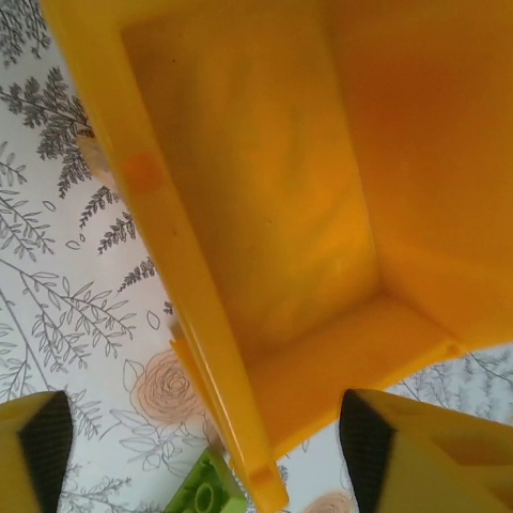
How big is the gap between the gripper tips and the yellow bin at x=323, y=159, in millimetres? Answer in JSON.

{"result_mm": 128}

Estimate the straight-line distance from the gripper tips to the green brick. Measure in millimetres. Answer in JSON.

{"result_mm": 131}

